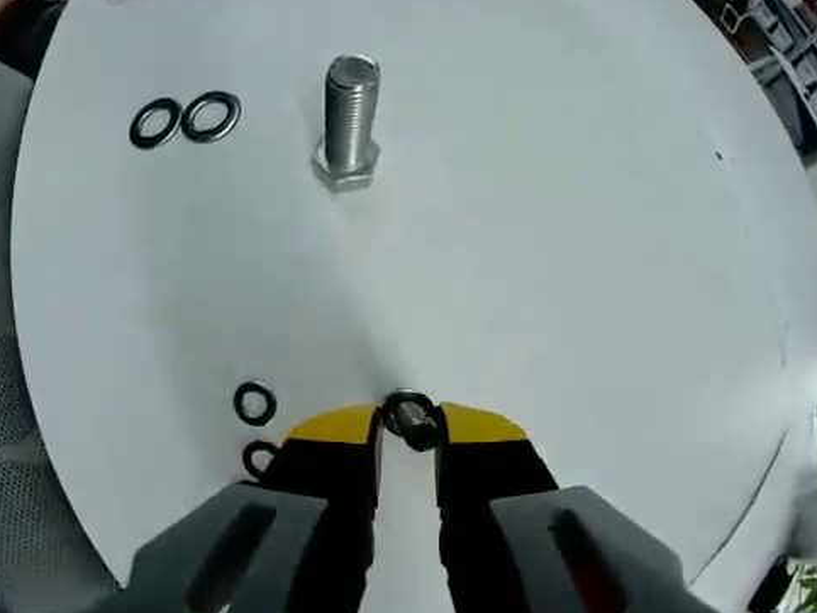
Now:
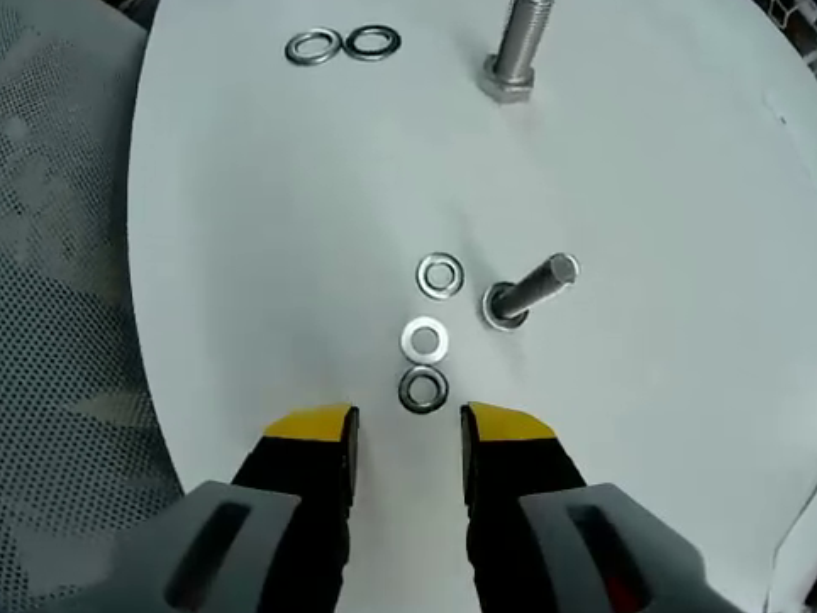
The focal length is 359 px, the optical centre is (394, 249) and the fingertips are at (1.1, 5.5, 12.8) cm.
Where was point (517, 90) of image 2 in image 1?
[353, 179]
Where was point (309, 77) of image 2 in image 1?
[146, 163]
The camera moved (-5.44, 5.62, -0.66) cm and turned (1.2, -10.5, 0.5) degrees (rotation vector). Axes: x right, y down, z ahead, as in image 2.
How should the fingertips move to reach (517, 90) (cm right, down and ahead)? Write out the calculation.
In image 1: (353, 179)
Lens distortion: too large to triangulate
Estimated depth: about 16.9 cm
Right of the camera: about 6.5 cm
Down from the camera: about -8.4 cm
Offset = (right, down, depth) - fingertips = (6.5, -8.4, 16.9) - (1.1, 5.5, 12.8) = (5.4, -13.9, 4.1) cm
Between the fingers? no
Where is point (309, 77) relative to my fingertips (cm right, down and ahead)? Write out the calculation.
In image 1: (146, 163)
Lens distortion: significant, but it mostly cancels in the depth
With the camera's turn undone = (146, 163) rotated by (-1.2, 10.5, -0.5) degrees = (233, 181)
Disparity in y = 181 - 77 = 104 px
Pixels from centre = 181 - 249 = -68 px
Depth = (focal length * move down - pixels from centre * move ahead) / disparity = (359 * 5.62 - (-68) * (-0.66)) / 104 = (2017.58 - 44.88) / 104 = 1972.7 / 104 = 19.0 cm
Right of the camera: about -5.0 cm
Down from the camera: about -10.2 cm
Offset = (right, down, depth) - fingertips = (-5.0, -10.2, 19.0) - (1.1, 5.5, 12.8) = (-6.1, -15.7, 6.2) cm
Between the fingers? no
